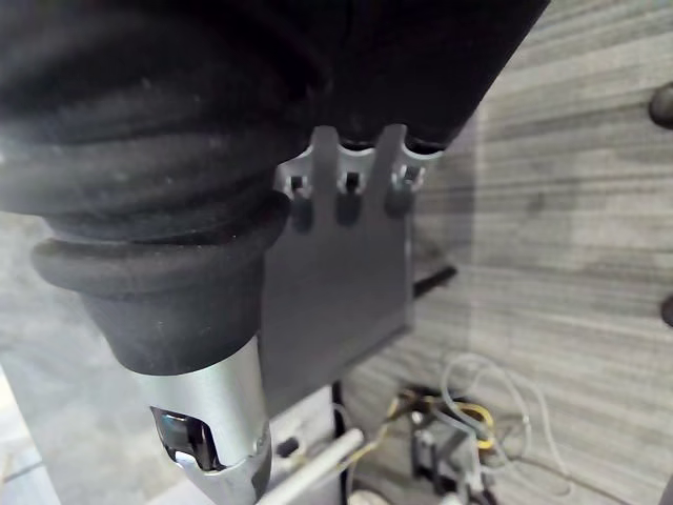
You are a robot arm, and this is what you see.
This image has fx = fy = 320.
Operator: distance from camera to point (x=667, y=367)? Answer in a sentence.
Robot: Looking through the camera, point (x=667, y=367) is about 19.0 inches away.
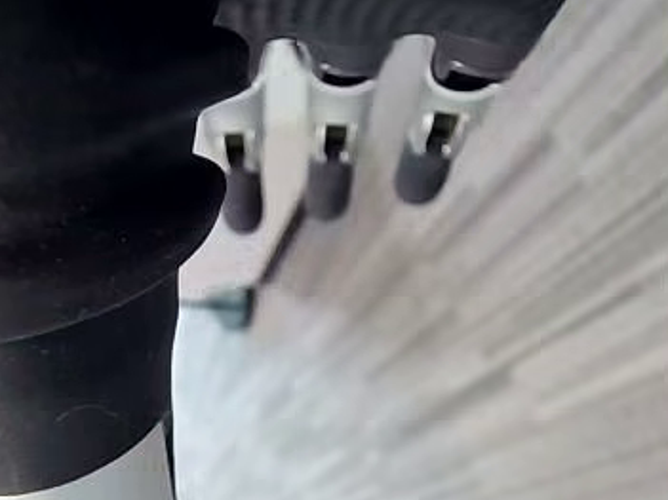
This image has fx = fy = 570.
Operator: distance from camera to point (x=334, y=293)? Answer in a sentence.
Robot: Looking through the camera, point (x=334, y=293) is about 44.6 inches away.
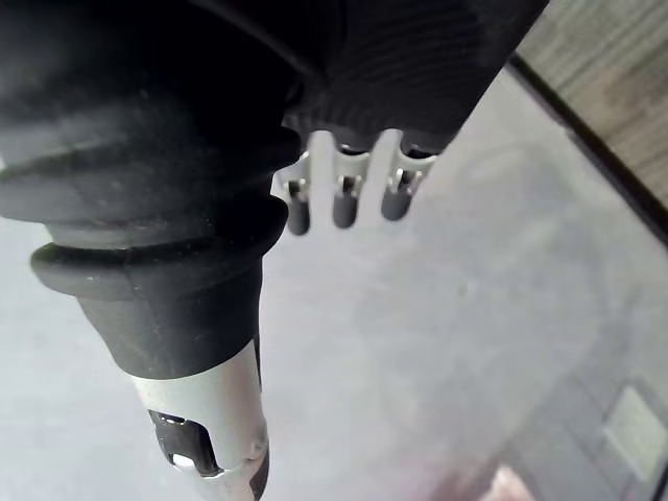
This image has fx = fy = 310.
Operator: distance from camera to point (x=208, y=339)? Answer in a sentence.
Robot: Looking through the camera, point (x=208, y=339) is about 2.5 inches away.
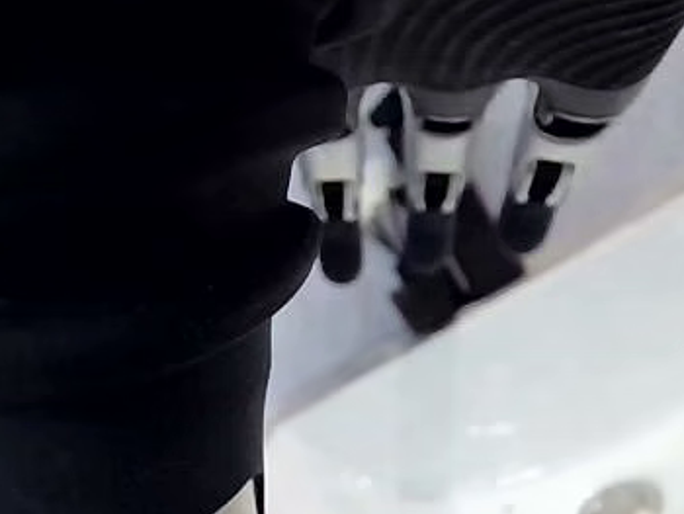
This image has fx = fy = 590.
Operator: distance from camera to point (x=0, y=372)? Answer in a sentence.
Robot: Looking through the camera, point (x=0, y=372) is about 2.1 inches away.
